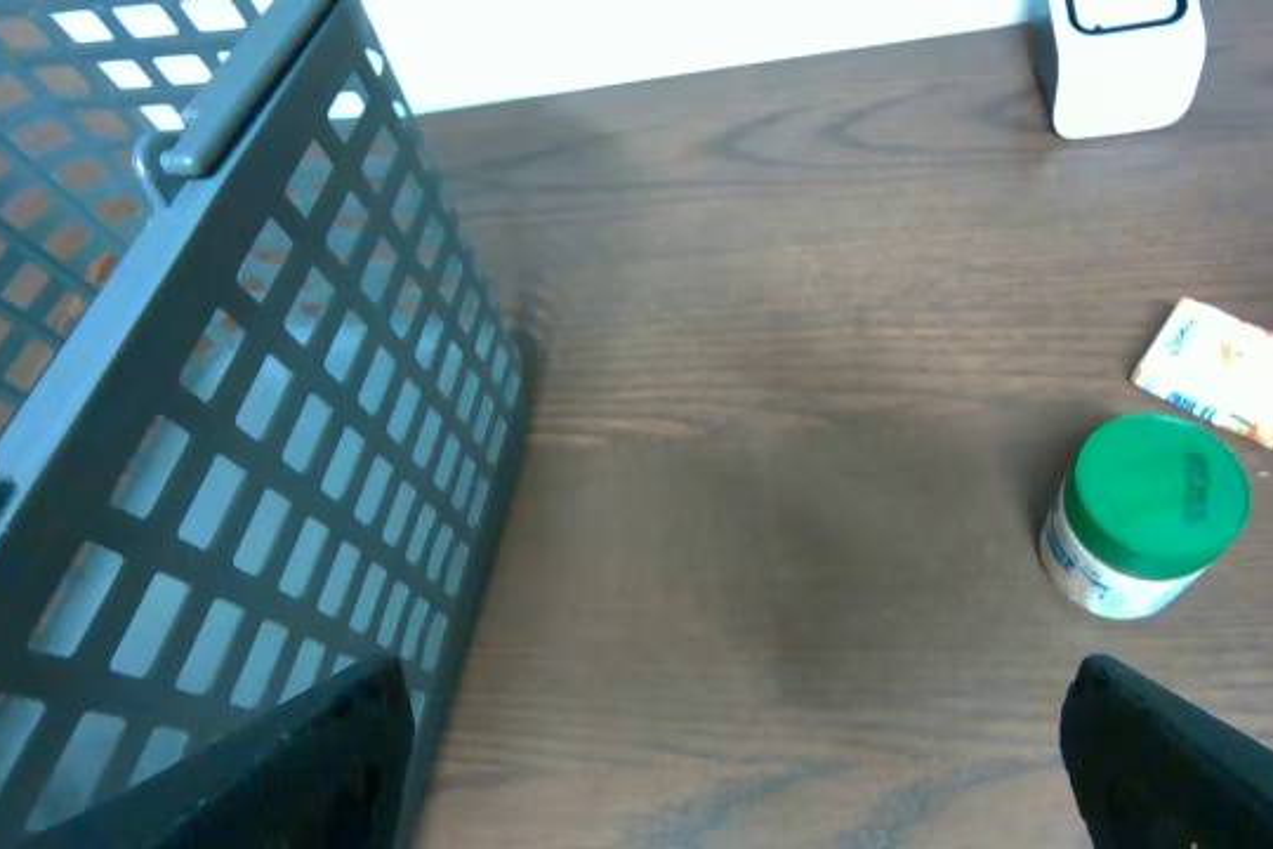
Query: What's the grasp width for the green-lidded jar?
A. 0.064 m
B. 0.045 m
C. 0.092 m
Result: A
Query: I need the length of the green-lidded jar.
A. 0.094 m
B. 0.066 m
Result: A
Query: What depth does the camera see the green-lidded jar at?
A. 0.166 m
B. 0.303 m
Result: B
